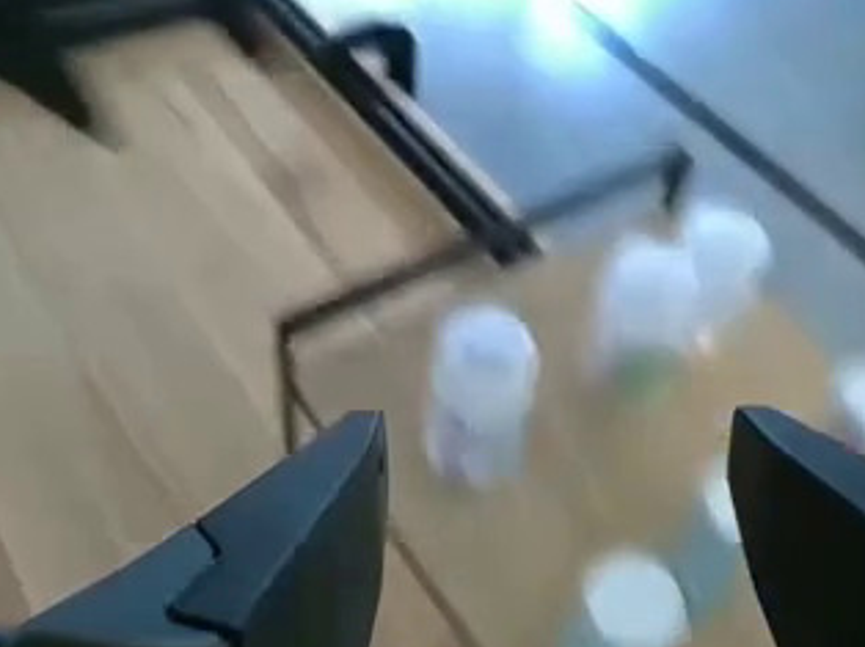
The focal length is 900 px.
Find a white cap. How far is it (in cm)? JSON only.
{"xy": [632, 596], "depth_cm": 23.0}
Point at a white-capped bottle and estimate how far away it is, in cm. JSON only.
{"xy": [486, 353], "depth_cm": 28.1}
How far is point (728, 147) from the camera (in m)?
2.129
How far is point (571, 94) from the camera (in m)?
2.167
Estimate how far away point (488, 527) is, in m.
0.305
